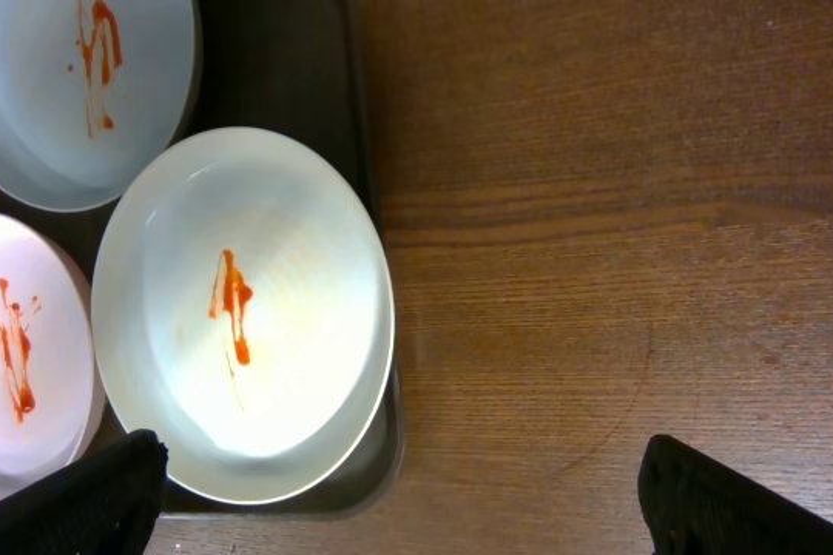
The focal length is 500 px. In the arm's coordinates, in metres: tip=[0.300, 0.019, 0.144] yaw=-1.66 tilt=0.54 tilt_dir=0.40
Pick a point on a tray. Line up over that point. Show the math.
Tray: pixel (283, 79)
Spot straight below the gripper: (486, 360)
Error right in the picture ≈ -0.110 m
Error up in the picture ≈ 0.149 m
Picture right, in the arm's axes = (cos(yaw), sin(yaw)) = (cos(-1.66), sin(-1.66)) = (-0.089, -0.996)
Picture up, in the arm's axes = (-sin(yaw), cos(yaw)) = (0.996, -0.089)
Move = error right × picture right + error up × picture up = -0.110 × (-0.089, -0.996) + 0.149 × (0.996, -0.089) = (0.158, 0.096) m
Target = tip + move = (0.300, 0.019) + (0.158, 0.096) = (0.458, 0.115) m
Length of the move = √(0.158² + 0.096²) = 0.185 m
Lined up to begin with (within 0.02 m)? 0.185 ≥ 0.02, so no
